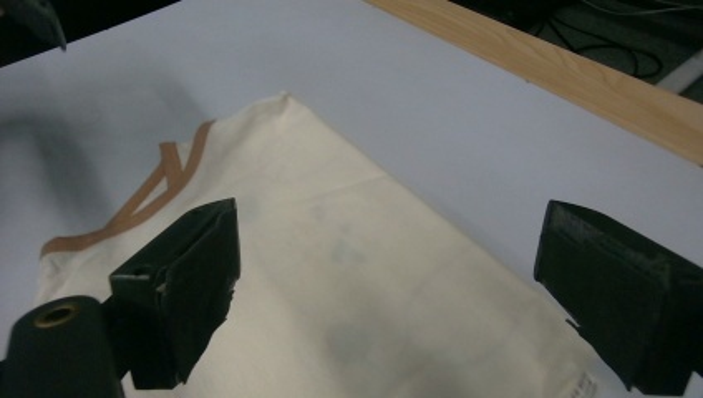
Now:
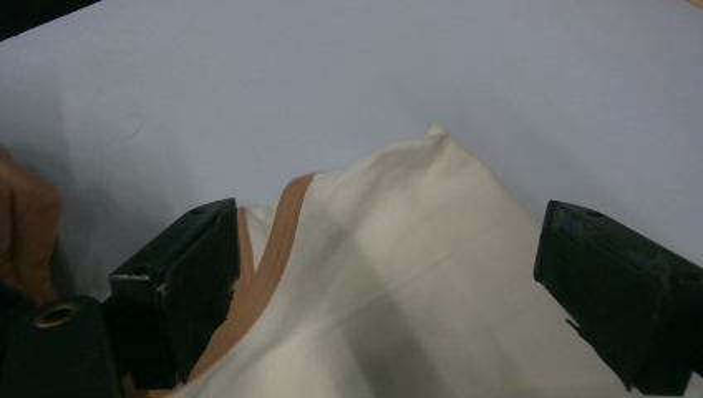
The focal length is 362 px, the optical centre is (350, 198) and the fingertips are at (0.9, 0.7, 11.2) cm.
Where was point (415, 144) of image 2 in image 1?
[271, 99]
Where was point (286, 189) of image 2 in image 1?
[198, 130]
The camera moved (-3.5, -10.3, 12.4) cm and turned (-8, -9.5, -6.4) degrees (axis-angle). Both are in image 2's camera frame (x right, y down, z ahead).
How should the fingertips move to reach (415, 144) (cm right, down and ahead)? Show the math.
Match in image 1: (271, 99)
Lens distortion: small
Without the rotation = (271, 99) rotated by (8, 9.5, 6.4) degrees = (344, 40)
Disparity in y = 40 − 144 = -104 px
Pixels from centre = 40 − 198 = -158 px
Depth = (focal length × move down − pixels from centre × move ahead) ÷ disparity = (362 × (-10.3) − (-158) × 12.4) ÷ (-104) = (-3728.6 − (-1959.2)) ÷ (-104) = -1769.4 ÷ (-104) = 17.0 cm
Right of the camera = (x − centre x) × depth ÷ focal length = (415 − 350) × 17.0 ÷ 362 = 3.1 cm
Down from the camera = (y − centre y) × depth ÷ focal length = (144 − 198) × 17.0 ÷ 362 = -2.5 cm
Offset = (right, down, depth) − fingertips = (3.1, -2.5, 17.0) − (0.9, 0.7, 11.2) = (2.2, -3.2, 5.8) cm
If I closed now, would that point be between the fingertips? no
